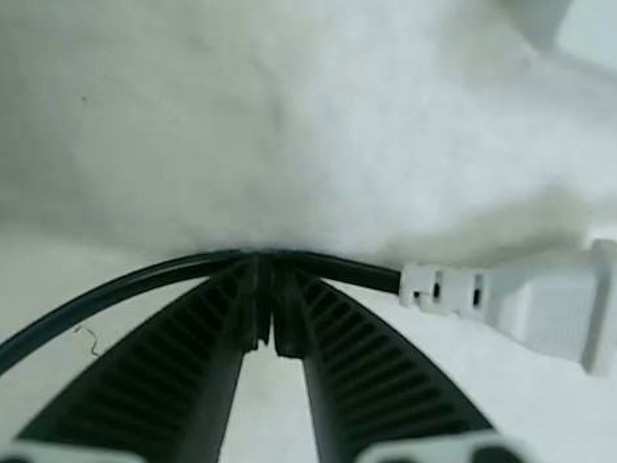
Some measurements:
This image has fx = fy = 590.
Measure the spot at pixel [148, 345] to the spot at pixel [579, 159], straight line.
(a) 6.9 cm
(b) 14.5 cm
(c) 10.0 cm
c
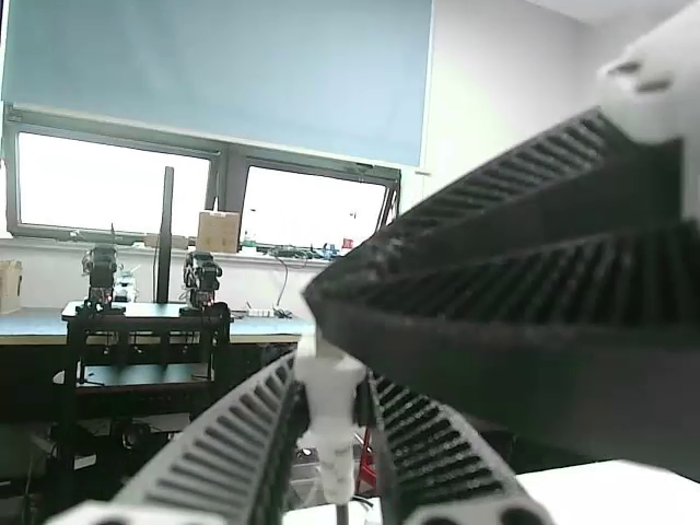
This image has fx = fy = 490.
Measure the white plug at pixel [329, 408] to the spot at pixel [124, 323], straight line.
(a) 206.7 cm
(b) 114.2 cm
b
